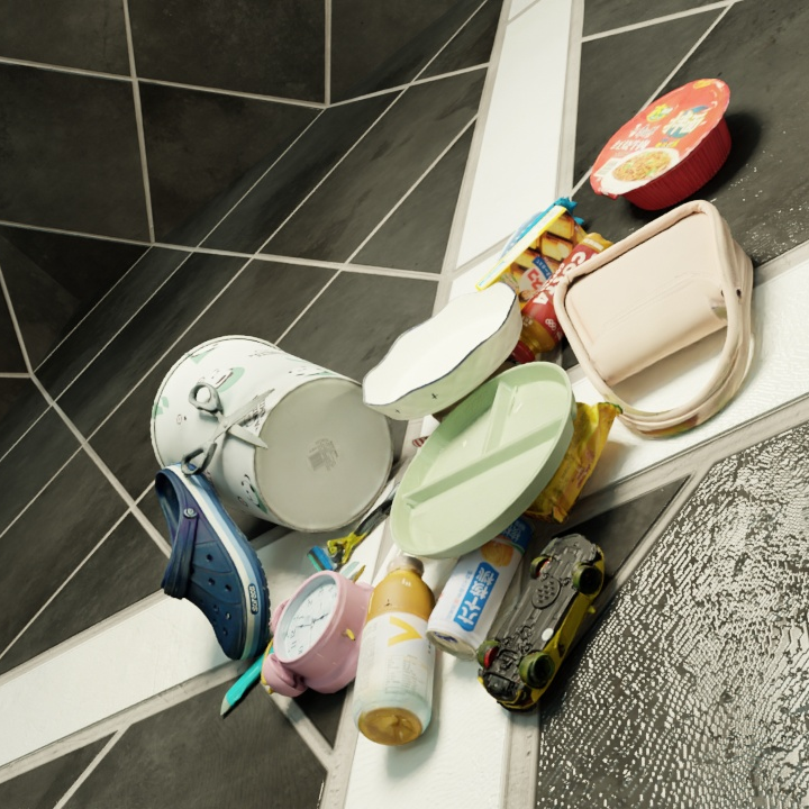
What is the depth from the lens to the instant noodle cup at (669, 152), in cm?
123.8
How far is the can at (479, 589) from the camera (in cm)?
93.1
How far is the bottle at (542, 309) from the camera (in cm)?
117.9
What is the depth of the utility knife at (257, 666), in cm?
112.9
